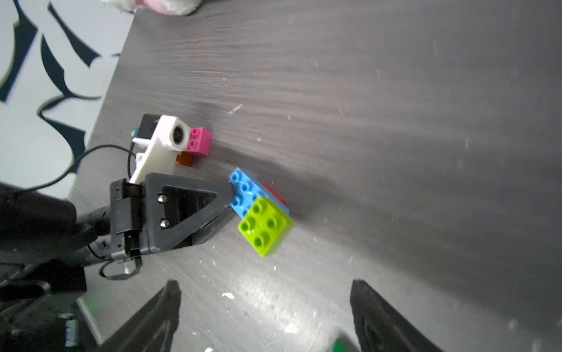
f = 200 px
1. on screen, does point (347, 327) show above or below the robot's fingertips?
Point (347, 327) appears below the robot's fingertips in the 2D image.
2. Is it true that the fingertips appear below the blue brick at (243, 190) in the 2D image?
Yes.
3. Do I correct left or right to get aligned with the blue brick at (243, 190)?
Confirmed: left.
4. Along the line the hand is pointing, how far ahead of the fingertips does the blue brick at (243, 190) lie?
About 93 millimeters along the axis.
